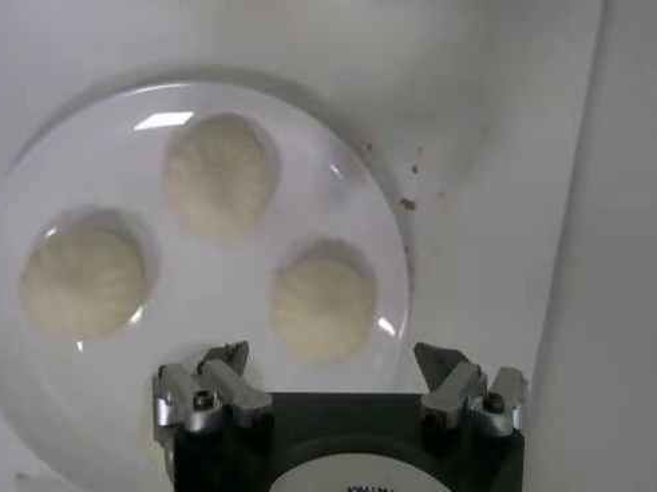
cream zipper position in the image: not in this picture
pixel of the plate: (80, 416)
